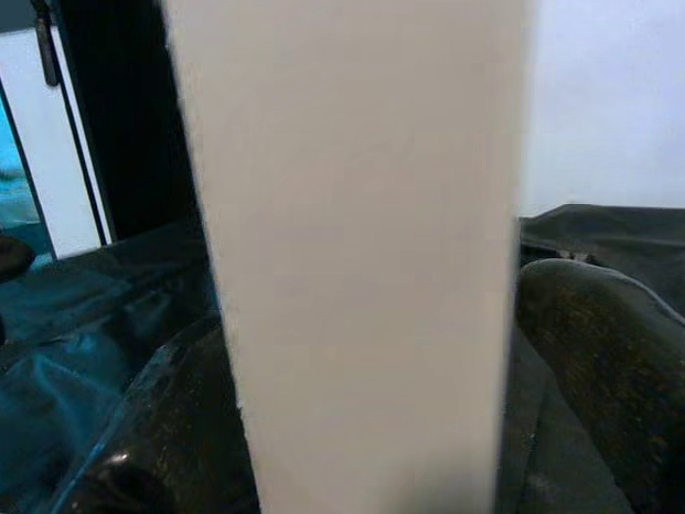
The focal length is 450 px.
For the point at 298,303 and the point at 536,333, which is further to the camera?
the point at 536,333

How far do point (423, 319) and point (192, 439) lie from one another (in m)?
0.038

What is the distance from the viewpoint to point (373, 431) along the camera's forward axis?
0.065 m

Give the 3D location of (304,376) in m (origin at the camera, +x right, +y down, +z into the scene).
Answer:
(-0.005, 0.016, 0.061)

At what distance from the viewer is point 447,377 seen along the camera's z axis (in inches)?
2.47

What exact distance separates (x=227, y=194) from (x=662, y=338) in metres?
0.062

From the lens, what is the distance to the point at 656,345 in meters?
0.061

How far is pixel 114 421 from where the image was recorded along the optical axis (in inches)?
2.44

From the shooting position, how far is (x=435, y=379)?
0.206 feet

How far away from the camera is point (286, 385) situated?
0.201 feet

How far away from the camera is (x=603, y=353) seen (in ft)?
0.225

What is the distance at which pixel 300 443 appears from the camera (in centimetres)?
6.5

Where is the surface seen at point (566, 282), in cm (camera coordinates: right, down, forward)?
(4.0, 0.5, 8.0)

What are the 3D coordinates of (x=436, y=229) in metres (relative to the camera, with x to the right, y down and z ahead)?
(0.012, -0.003, 0.055)

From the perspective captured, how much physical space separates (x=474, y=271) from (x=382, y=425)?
2.6 cm

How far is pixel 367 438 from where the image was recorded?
0.066 metres

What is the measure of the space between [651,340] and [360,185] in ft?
0.154

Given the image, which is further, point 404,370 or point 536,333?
point 536,333

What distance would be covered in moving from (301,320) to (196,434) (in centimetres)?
2.6

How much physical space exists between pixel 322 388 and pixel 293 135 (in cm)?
3.4
